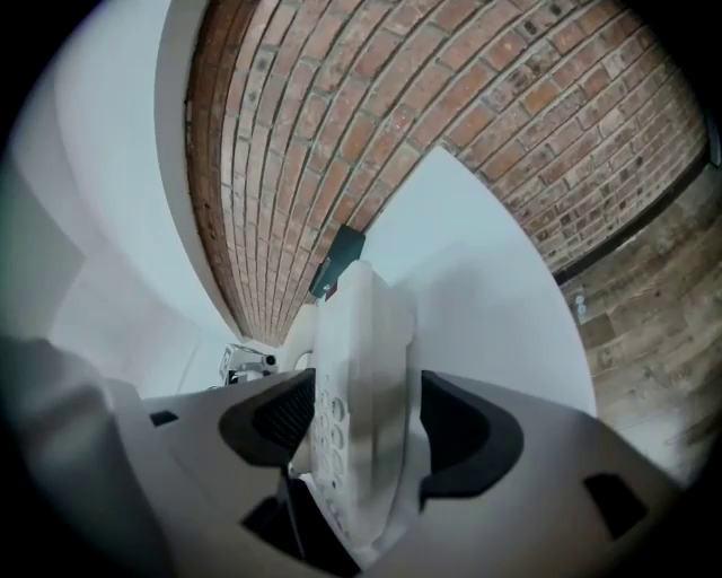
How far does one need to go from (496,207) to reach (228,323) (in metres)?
2.136

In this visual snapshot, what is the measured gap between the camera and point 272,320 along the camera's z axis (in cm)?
143.5

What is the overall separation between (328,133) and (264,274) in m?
0.757

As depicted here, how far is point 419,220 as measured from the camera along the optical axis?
244mm

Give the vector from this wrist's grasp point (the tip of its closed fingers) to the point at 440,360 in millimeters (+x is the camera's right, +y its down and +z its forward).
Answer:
(75, 8, 28)

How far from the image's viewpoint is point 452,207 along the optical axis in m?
0.180

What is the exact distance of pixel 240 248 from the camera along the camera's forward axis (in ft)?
2.317

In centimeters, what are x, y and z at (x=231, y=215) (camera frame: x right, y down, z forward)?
(-51.7, -29.8, 54.6)

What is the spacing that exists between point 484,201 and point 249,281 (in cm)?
114.4

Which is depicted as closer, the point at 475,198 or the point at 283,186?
the point at 475,198

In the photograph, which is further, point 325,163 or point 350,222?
point 350,222

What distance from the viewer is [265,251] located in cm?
68.5

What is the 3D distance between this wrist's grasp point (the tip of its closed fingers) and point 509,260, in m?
0.140

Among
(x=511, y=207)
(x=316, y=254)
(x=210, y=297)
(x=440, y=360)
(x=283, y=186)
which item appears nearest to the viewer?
(x=440, y=360)

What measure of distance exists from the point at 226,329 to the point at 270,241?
5.888ft

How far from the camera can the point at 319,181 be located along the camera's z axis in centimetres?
41.0

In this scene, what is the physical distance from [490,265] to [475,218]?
5.7cm

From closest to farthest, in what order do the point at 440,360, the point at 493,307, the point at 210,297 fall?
1. the point at 493,307
2. the point at 440,360
3. the point at 210,297

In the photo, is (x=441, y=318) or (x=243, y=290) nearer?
(x=441, y=318)

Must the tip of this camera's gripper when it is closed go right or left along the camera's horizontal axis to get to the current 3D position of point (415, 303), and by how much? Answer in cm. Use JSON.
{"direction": "right", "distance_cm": 6.8}

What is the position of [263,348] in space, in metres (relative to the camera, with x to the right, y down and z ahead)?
(-1.641, 0.963, 2.516)

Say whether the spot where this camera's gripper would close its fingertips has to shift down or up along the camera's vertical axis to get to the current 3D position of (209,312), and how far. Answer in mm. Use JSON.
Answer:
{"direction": "down", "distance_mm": 152}

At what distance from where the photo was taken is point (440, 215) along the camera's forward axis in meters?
0.199

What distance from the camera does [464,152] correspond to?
28.5 cm

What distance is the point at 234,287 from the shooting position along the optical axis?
105.8cm

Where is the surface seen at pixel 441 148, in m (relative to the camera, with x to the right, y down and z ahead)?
(0.158, -0.283, 0.264)
